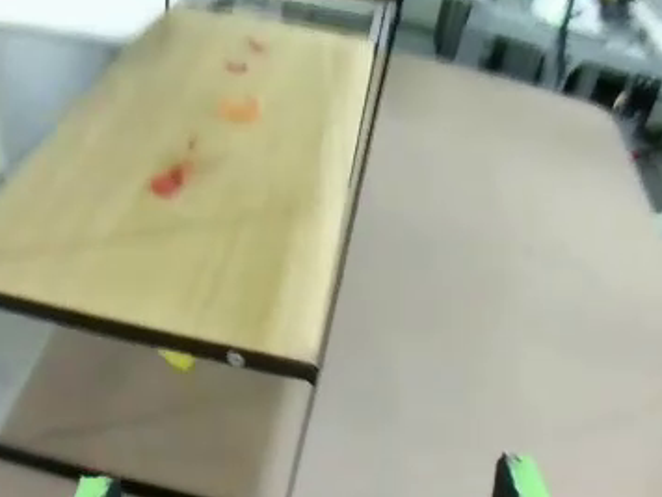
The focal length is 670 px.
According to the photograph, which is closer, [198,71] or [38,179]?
[38,179]

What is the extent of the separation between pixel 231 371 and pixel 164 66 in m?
0.242

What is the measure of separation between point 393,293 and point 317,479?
0.206 m

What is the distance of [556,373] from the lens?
1.827 ft

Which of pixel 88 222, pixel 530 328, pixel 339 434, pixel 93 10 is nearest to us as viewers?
pixel 88 222

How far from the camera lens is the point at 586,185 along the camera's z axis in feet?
2.689

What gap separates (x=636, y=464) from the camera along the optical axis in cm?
49.3

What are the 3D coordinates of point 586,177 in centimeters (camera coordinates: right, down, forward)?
(33.3, -9.3, 83.5)

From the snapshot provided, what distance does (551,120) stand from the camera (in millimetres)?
943

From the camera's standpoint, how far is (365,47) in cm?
59.6

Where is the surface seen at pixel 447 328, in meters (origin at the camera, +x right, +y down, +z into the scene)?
(0.100, 0.068, 0.573)

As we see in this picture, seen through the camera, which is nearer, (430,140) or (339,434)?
(339,434)

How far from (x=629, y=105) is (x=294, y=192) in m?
1.881

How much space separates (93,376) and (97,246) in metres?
0.166

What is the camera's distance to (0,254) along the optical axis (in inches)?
12.65

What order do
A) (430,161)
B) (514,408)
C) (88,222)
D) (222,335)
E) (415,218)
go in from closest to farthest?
(222,335) < (88,222) < (514,408) < (415,218) < (430,161)

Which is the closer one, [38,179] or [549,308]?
[38,179]

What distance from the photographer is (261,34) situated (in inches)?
22.80

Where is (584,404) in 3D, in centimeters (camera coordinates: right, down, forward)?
(21.6, 12.8, 53.4)

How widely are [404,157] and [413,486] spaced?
42.6 centimetres

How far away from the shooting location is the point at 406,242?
65.5 cm

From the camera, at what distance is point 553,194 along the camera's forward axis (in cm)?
78.4

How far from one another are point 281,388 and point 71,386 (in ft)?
0.508
